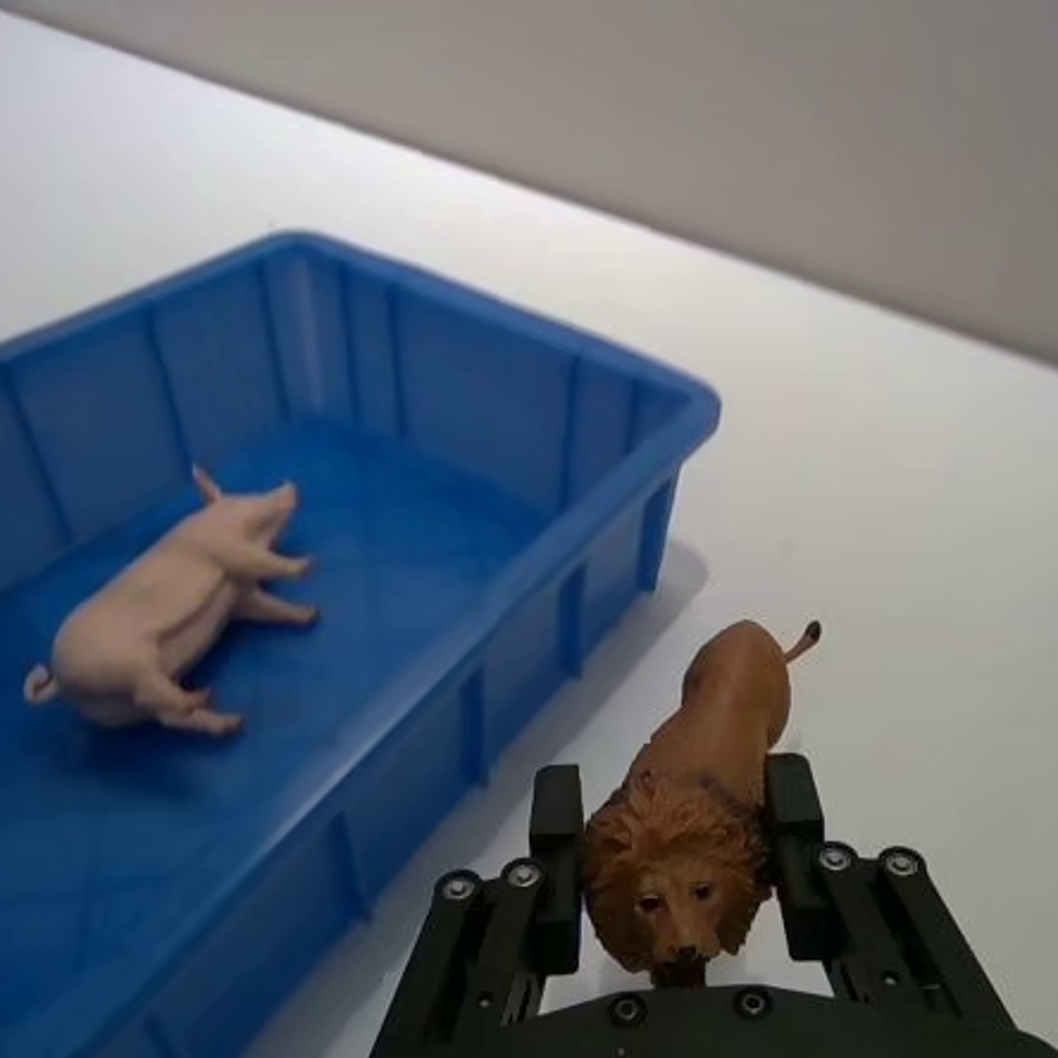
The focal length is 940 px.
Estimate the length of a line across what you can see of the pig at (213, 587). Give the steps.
Physical span ≈ 8.9 cm
Edge pixels: (116, 725), (288, 481)
Span in pixels = √((288 − 116)² + (725 − 481)²) = 299 px
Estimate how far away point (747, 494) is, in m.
0.376
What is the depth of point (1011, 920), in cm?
24.9
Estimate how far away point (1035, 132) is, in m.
0.443
